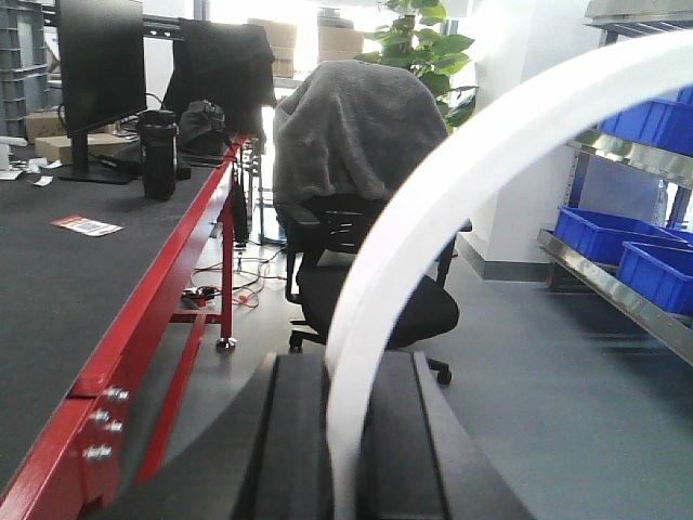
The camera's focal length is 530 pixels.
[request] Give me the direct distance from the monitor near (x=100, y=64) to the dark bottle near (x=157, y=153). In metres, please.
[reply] Best guess: 0.27 meters.
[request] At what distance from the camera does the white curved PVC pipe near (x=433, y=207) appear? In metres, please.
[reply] That's 0.08 meters.
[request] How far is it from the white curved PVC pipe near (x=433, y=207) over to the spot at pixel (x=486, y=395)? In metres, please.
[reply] Straight line: 1.98 meters.
